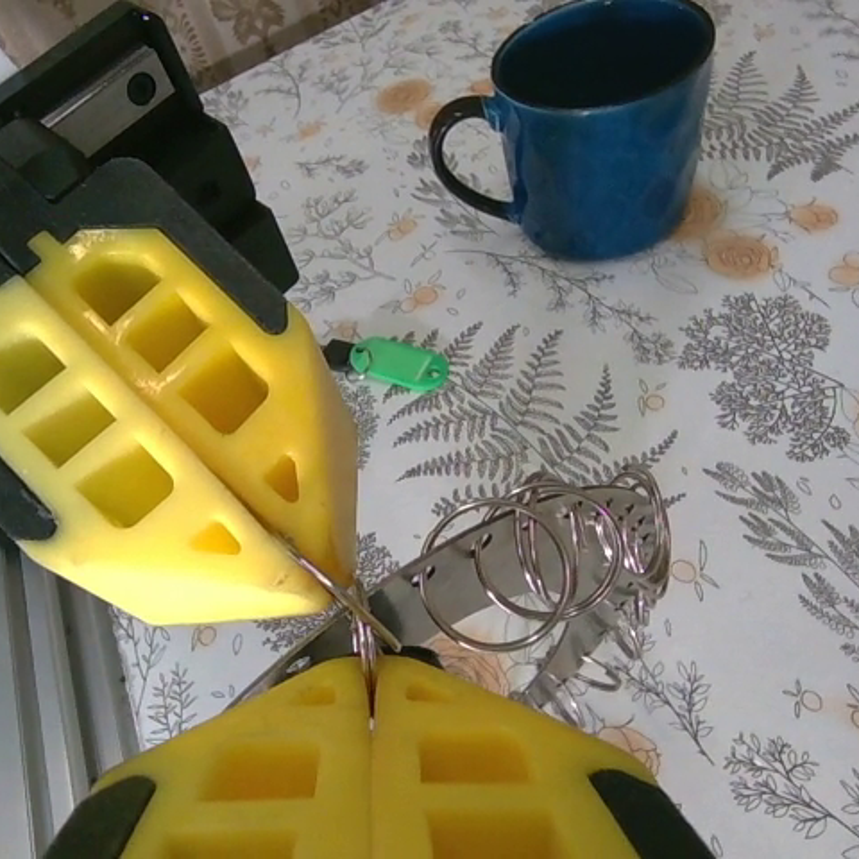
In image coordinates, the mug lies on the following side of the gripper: right.
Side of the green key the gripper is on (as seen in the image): left
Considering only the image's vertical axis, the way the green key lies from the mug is down.
